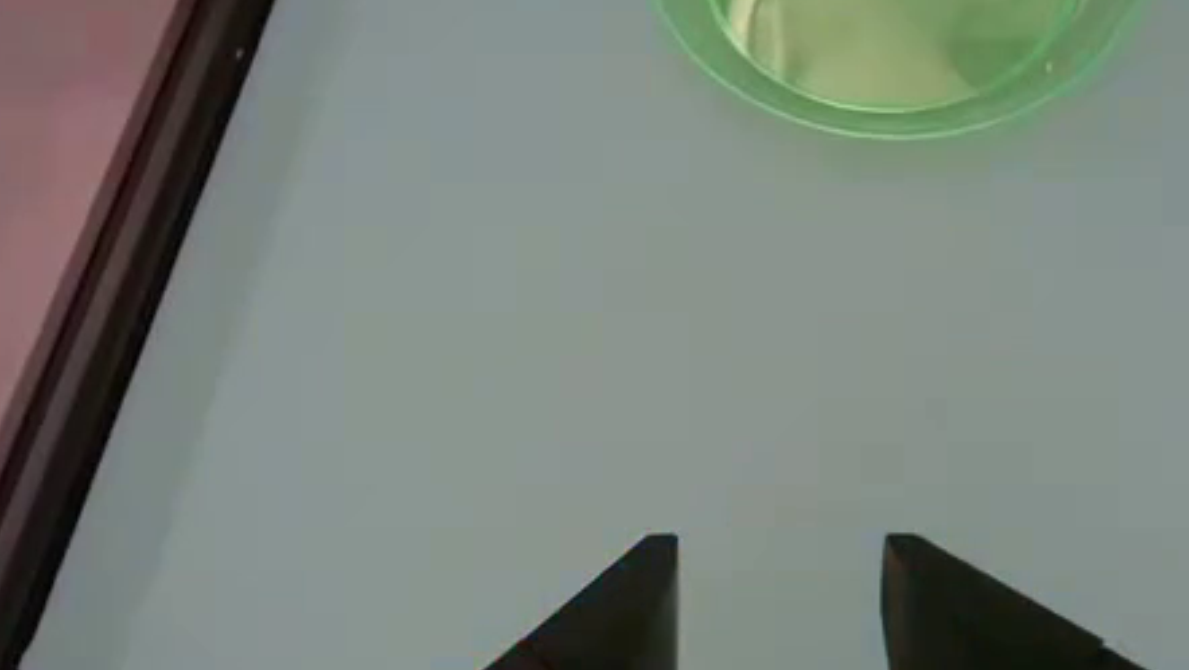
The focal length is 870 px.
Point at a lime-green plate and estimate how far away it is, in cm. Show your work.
Pixel: (913, 30)
Edges: (673, 30), (1117, 30)
Span in pixels = 1117 - 673 = 444 px
True span ≈ 13.5 cm
Depth = focal length · true span / span in pixels = 870 · 13.5 / 444 = 26.5 cm
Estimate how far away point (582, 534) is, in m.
0.24
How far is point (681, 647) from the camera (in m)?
0.23
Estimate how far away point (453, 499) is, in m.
0.25
